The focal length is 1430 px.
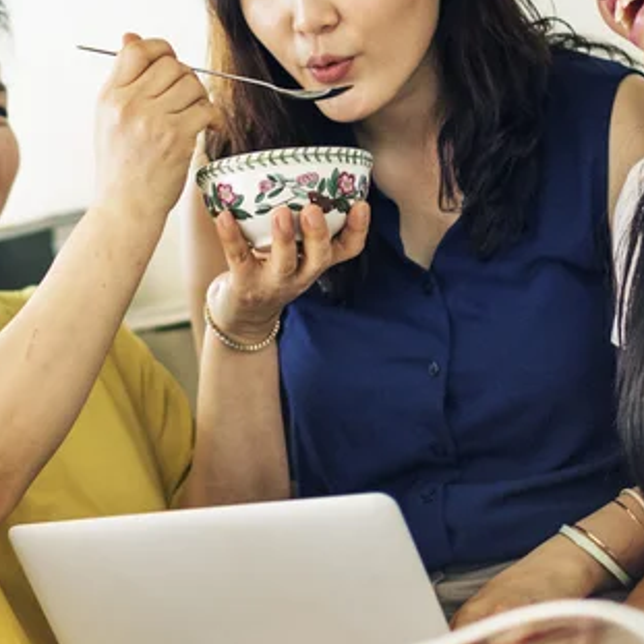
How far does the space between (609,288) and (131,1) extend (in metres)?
0.62

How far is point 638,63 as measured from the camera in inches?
48.8

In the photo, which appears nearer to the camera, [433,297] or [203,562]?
[203,562]

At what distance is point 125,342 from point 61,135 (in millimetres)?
320

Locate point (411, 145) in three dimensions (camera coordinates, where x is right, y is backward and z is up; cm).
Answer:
(8, -120, 15)

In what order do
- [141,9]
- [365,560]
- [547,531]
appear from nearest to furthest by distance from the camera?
[365,560] → [547,531] → [141,9]

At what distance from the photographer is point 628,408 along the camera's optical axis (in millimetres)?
1009

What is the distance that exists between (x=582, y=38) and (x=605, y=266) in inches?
9.1

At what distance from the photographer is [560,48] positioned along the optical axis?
1198 millimetres

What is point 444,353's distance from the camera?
3.68 feet

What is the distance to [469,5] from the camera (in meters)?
1.17

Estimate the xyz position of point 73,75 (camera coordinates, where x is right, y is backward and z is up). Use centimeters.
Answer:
(-27, -153, 27)

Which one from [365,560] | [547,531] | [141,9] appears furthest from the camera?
[141,9]

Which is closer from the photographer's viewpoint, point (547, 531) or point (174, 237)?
point (547, 531)

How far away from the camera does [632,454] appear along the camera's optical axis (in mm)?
1014

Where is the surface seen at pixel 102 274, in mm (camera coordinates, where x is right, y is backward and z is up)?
(-154, -1003, 34)

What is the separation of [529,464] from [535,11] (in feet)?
1.30

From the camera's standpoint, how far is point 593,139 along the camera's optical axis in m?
1.13

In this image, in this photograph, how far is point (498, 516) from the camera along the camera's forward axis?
1.10 meters

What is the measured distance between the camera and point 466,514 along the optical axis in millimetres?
1111

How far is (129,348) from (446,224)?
1.13 feet

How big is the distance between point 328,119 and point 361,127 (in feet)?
0.10

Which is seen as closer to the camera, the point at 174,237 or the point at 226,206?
the point at 226,206
